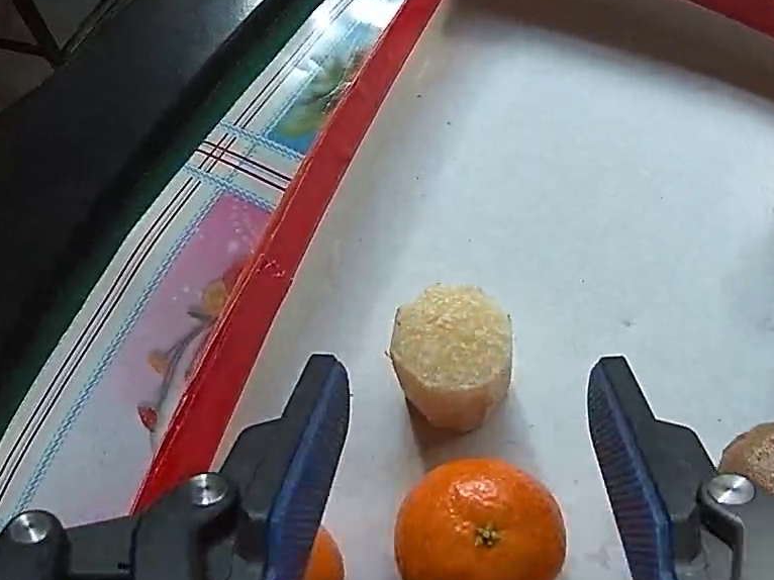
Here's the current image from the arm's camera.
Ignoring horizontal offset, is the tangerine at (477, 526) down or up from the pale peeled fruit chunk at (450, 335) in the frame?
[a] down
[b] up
a
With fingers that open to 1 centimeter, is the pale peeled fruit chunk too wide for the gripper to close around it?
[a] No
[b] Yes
b
